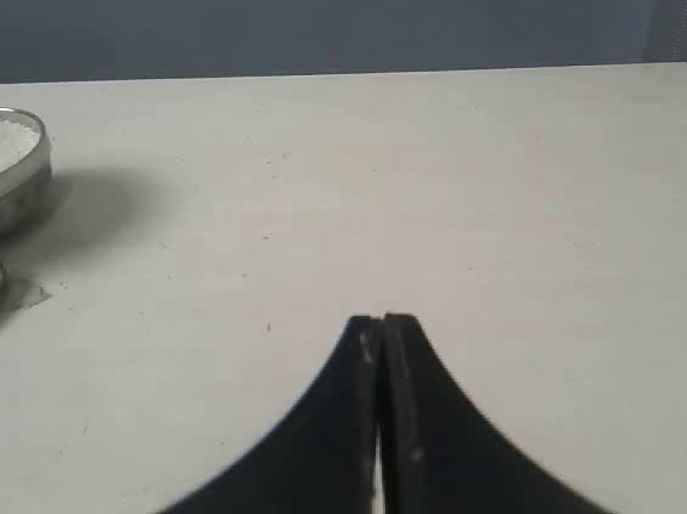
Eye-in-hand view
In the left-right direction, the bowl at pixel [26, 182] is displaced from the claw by two hundred forty millimetres to the left.
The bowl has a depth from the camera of four hundred nine millimetres.
